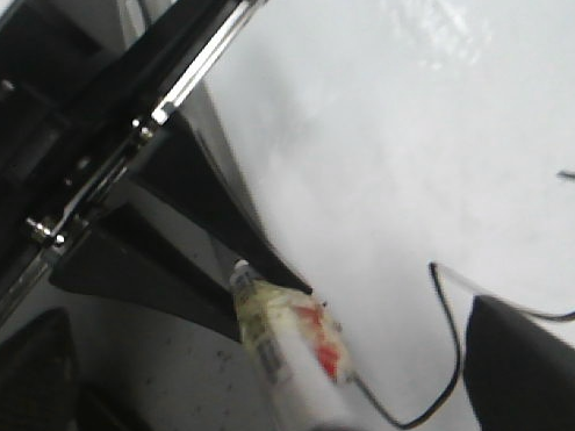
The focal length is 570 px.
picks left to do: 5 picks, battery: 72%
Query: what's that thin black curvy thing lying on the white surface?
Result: looks like a cord or cable
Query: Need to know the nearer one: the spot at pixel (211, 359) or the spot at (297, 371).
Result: the spot at (297, 371)
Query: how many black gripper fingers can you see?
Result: there are two black gripper fingers.
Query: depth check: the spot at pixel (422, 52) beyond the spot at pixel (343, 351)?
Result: yep
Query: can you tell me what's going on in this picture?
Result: a black robot gripper is at a pale, slender item with red and yellow markings, over a white surface with a thin dark cord on it.
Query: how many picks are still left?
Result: 5 picks
